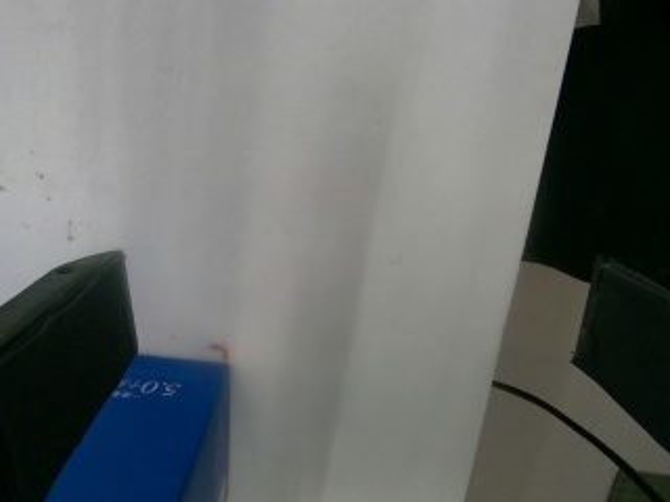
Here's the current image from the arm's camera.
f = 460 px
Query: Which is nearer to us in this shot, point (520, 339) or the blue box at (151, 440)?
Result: the blue box at (151, 440)
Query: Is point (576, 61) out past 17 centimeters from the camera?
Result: yes
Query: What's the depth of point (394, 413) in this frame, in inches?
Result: about 9.8 inches
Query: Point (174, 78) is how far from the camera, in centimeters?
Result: about 19.7 centimeters
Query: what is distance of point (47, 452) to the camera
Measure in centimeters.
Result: about 6.2 centimeters
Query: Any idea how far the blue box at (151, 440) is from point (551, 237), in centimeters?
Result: about 31.8 centimeters
